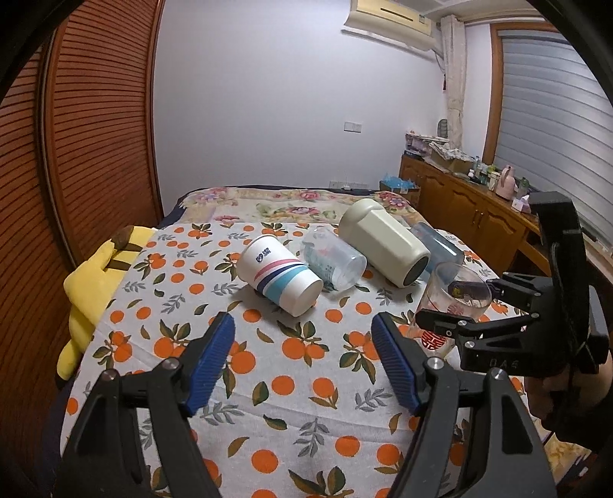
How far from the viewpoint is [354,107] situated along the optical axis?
1.850m

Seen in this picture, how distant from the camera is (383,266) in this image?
319 millimetres

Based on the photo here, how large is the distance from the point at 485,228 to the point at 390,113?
1.436m

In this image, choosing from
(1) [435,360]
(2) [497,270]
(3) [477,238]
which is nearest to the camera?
(1) [435,360]

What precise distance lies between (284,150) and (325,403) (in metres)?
2.139

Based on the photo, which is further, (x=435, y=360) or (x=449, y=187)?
(x=449, y=187)

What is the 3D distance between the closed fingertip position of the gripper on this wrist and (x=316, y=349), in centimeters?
12.1

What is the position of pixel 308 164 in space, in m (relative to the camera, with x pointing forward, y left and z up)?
(2.120, -0.036, 0.861)

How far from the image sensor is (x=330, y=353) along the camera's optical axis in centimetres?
23.1

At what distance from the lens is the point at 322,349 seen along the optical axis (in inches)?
9.16

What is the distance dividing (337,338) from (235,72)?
86.04 inches

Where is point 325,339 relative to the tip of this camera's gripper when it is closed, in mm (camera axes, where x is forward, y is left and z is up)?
(114, -23, -57)

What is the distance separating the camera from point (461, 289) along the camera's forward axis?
0.615ft

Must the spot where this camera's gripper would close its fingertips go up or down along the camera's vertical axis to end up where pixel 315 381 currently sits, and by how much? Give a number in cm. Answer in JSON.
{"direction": "down", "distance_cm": 8.5}

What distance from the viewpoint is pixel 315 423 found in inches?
6.43

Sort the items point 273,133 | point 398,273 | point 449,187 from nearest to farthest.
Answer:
point 398,273 < point 449,187 < point 273,133

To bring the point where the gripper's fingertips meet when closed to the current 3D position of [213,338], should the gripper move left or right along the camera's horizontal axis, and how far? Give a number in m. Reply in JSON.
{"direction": "left", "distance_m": 0.038}

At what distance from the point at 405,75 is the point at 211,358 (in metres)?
2.631

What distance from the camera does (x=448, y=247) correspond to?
33.0cm

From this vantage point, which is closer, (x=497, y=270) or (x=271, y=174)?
(x=497, y=270)

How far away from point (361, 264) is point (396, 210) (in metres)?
1.137

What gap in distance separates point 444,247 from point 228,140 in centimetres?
205.3

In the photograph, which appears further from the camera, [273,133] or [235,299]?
[273,133]

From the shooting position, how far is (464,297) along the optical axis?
183 millimetres

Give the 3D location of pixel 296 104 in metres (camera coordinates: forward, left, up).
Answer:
(1.776, 0.071, 1.334)

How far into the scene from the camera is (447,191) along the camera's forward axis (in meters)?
1.578

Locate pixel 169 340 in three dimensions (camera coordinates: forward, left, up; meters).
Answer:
(0.214, 0.146, -0.093)
